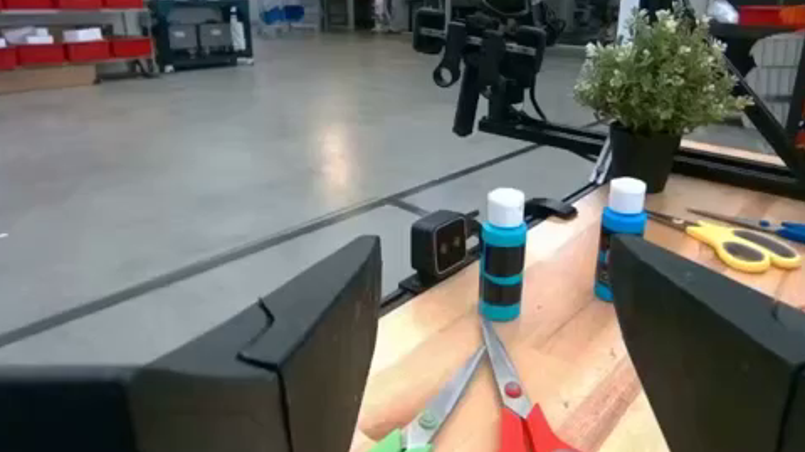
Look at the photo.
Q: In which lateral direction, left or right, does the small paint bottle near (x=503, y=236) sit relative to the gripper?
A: Right.
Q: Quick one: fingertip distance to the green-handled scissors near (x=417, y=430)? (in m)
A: About 0.236 meters.
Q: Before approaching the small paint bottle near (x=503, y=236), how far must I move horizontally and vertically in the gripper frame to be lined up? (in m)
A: 0.034 meters right, then 0.136 meters down.
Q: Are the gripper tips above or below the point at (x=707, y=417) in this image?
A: Above.
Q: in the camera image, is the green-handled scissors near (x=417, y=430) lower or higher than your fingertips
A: Lower.
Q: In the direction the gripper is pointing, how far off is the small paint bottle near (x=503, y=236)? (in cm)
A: About 25.6 centimeters.
